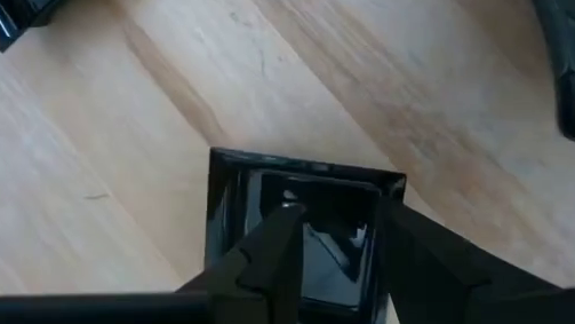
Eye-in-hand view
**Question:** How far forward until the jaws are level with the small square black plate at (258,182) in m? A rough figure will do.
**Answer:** 0.02 m

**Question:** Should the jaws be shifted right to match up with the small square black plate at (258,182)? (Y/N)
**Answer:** N

